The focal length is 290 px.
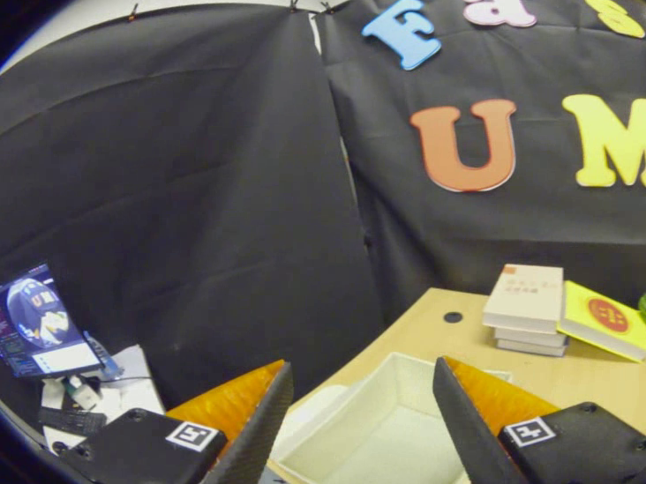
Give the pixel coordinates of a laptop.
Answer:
(37,322)

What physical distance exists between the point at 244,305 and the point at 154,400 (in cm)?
47.1

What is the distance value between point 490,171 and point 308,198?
0.589 meters

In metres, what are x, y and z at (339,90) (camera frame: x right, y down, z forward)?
(0.040, -0.645, 0.934)

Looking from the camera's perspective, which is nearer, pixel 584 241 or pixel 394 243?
pixel 584 241

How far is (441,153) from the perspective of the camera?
790 millimetres

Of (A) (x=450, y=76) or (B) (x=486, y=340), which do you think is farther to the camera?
(A) (x=450, y=76)

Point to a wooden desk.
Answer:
(615,386)

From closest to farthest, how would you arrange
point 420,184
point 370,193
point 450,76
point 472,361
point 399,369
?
point 399,369
point 472,361
point 450,76
point 420,184
point 370,193

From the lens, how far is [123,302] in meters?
0.726

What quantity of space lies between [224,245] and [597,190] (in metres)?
1.079

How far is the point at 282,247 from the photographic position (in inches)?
37.53

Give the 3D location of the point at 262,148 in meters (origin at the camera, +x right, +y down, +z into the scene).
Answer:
(-0.201, -0.345, 0.879)

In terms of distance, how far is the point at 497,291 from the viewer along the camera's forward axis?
21.48 inches

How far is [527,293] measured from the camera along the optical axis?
19.45 inches

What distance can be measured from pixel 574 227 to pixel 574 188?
0.411ft

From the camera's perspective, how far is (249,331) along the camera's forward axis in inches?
36.35

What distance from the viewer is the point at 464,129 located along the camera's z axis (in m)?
0.705

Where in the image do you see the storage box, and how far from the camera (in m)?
[376,450], 0.347 m

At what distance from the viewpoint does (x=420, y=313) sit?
74.3 cm
